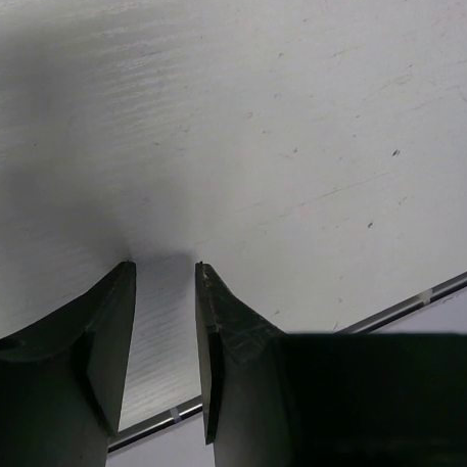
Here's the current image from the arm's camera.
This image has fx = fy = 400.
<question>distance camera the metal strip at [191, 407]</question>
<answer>It's 8.2 inches away.</answer>
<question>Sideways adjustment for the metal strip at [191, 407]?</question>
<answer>0.5 inches right, roughly.</answer>
